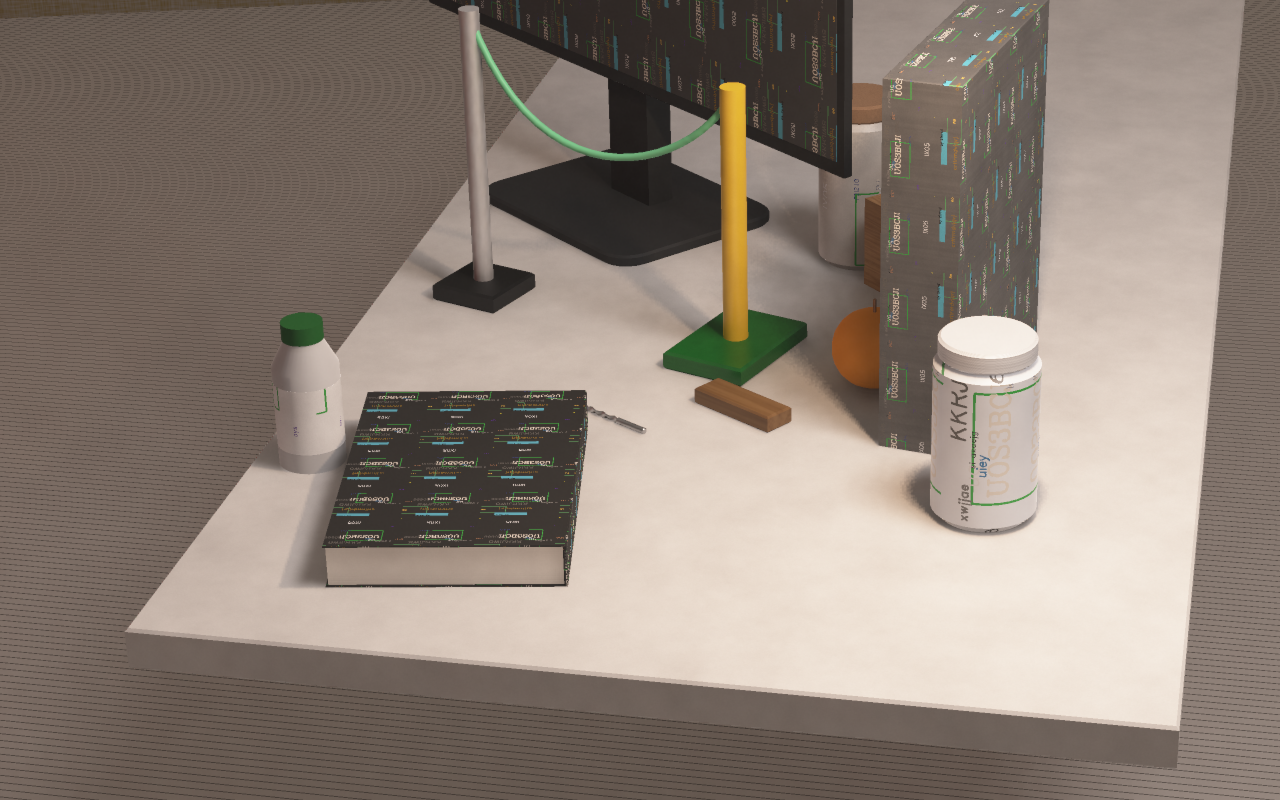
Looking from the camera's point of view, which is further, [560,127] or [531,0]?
[560,127]

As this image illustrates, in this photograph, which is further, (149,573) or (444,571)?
(149,573)

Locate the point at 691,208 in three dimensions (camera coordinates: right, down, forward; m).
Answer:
(0.044, -0.164, 2.385)

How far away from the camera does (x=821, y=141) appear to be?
2153mm

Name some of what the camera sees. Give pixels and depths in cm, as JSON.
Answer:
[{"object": "jar", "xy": [985, 423], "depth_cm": 182.9}, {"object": "block", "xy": [743, 405], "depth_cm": 202.7}]

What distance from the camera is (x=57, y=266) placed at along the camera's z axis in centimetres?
391.1

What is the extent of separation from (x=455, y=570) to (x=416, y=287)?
499 mm

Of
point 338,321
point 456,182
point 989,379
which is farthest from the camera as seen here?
point 456,182

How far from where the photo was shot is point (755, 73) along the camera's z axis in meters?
2.198

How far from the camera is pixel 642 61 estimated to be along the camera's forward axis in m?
2.321

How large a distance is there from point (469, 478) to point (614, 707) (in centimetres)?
23.8

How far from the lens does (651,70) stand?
91.09 inches

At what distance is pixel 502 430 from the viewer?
1961mm

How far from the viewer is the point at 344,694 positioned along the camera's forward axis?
2862mm

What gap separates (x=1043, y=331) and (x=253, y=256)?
6.455 ft

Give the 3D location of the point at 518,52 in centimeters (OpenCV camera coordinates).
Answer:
(-20.5, -58.7, 470.0)

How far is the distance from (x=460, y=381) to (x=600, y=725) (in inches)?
30.45

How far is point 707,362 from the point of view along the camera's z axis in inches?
82.41
